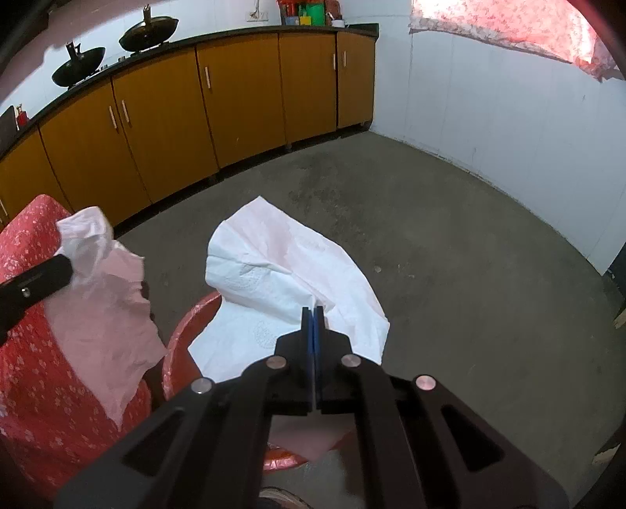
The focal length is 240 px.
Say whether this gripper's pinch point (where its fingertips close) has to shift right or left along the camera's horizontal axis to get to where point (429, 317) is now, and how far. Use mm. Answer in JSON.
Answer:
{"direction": "right", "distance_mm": 328}

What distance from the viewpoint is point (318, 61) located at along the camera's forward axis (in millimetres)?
1029

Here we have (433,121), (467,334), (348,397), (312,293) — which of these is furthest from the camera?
(433,121)

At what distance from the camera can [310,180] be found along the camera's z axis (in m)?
1.106

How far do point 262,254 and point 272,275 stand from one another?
0.014 meters

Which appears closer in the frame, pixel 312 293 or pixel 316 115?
pixel 312 293

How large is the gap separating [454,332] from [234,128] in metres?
1.236

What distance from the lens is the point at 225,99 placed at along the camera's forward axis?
89.6 centimetres

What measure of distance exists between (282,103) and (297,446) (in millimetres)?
1357

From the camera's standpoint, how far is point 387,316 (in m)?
0.619

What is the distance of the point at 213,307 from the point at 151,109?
36.89 inches

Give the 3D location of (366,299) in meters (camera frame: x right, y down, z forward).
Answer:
(0.035, 0.027, 0.148)

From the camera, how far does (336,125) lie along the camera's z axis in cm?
140.5

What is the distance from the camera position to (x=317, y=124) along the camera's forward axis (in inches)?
51.87

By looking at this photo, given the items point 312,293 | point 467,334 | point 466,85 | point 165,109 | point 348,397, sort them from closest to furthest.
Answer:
point 348,397
point 312,293
point 467,334
point 165,109
point 466,85

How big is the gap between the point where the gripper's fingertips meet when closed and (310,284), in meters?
0.023

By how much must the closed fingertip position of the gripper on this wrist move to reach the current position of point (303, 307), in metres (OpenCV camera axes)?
(-0.005, -0.010, -0.007)

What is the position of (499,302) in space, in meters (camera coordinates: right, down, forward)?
(0.622, 0.152, 0.605)

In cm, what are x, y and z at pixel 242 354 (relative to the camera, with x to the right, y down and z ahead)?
(-4.0, 5.7, 12.8)

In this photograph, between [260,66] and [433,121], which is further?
[433,121]

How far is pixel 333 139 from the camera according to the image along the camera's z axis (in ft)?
4.915

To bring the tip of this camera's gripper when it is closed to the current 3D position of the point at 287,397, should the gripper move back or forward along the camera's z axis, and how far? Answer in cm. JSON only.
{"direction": "back", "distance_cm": 6.5}

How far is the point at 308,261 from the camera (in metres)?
0.160

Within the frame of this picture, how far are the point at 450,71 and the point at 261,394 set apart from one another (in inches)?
63.00

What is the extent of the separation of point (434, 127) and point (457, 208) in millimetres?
669

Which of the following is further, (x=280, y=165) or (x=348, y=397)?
(x=280, y=165)

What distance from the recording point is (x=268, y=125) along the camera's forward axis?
1135 millimetres
